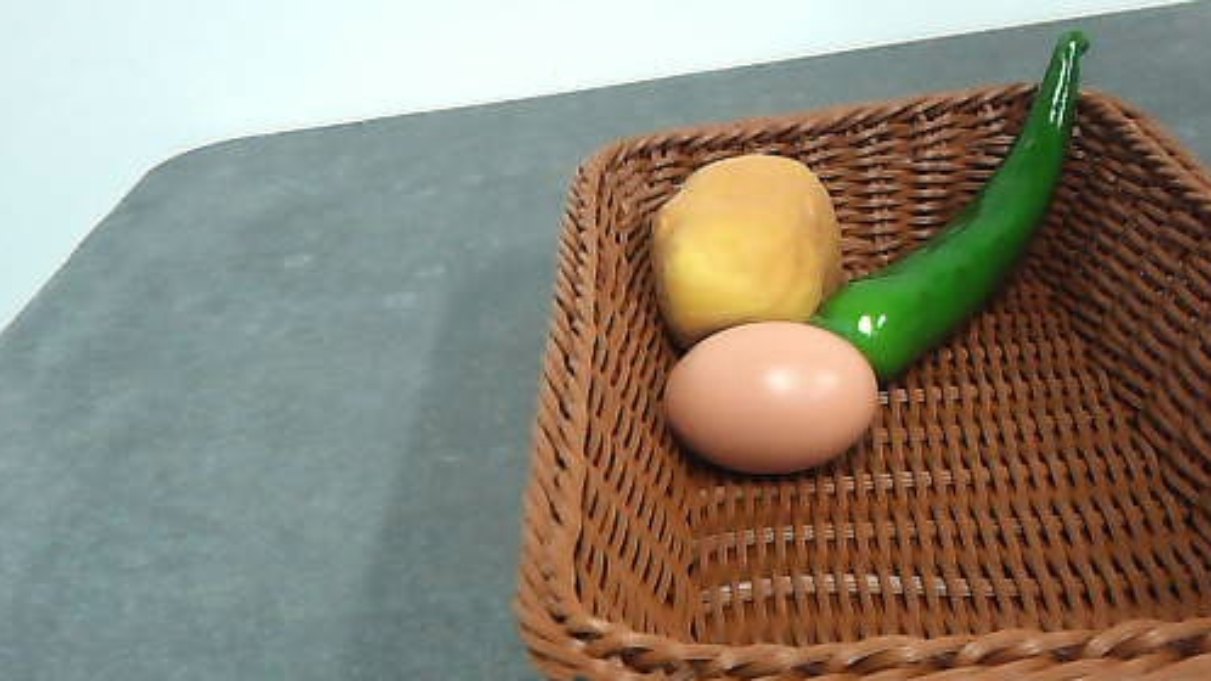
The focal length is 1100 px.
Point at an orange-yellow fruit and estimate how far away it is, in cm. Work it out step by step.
Location: (747, 241)
Edge pixels: (655, 261), (837, 225)
Size in pixels = √((837 - 655)² + (261 - 225)²) = 186 px
Physical size ≈ 6.2 cm
Distance from the camera = focal length · physical size / size in pixels = 1100 · 6.2 / 186 = 36.7 cm
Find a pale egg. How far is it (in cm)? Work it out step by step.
Location: (772, 397)
Edge pixels: (665, 397), (876, 397)
Size in pixels = 876 - 665 = 211 px
Physical size ≈ 5.9 cm
Distance from the camera = focal length · physical size / size in pixels = 1100 · 5.9 / 211 = 30.8 cm
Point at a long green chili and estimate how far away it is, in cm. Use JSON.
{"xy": [956, 246], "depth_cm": 36.1}
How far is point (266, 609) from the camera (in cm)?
32.7
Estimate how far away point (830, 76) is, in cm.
66.0
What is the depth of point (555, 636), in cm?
21.0
